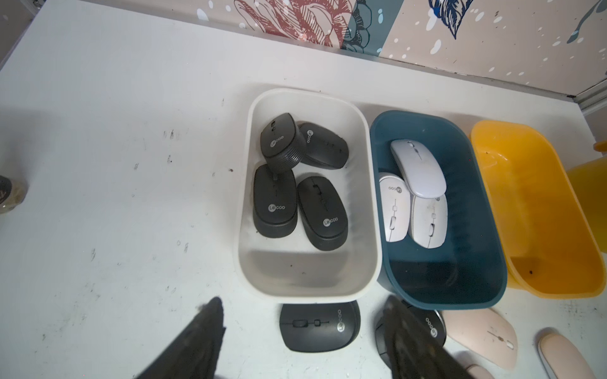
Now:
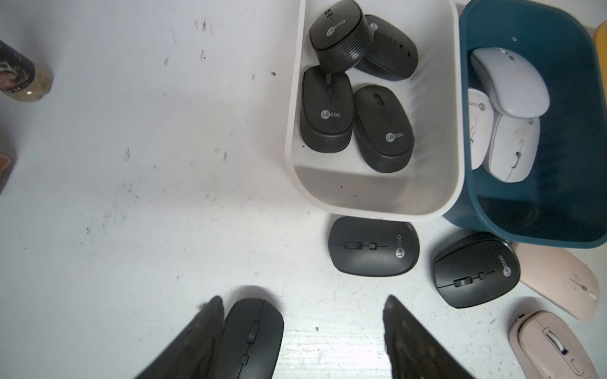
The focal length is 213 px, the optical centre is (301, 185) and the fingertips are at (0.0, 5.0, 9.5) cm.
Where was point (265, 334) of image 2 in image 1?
out of view
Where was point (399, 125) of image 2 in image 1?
[335, 210]
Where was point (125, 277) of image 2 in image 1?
out of view
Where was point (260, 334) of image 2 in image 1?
out of view
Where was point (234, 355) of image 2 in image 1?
out of view
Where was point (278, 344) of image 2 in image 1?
out of view
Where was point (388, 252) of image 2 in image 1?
[330, 327]
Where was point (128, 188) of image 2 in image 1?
[90, 288]
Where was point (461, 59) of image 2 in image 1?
[373, 161]
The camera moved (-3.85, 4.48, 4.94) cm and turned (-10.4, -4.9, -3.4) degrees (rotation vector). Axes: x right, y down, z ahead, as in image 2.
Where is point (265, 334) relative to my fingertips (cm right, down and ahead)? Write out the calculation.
Match in image 1: out of view, so can't triangulate
Estimated depth ≈ 19.2 cm
Right of the camera ≈ -3.3 cm
Down from the camera ≈ 12.7 cm
Offset = (right, down, depth) - fingertips = (-3.3, 12.7, 19.2) - (0.0, 5.0, 9.5) = (-3.3, 7.7, 9.7) cm
Between the fingers? no
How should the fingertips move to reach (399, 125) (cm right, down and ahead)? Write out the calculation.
Match in image 1: (335, 210)
Lens distortion: small, but non-square pixels can throw off triangulation
Estimated depth ≈ 22.8 cm
Right of the camera ≈ 10.4 cm
Down from the camera ≈ -6.0 cm
Offset = (right, down, depth) - fingertips = (10.4, -6.0, 22.8) - (0.0, 5.0, 9.5) = (10.4, -11.0, 13.3) cm
Between the fingers? no
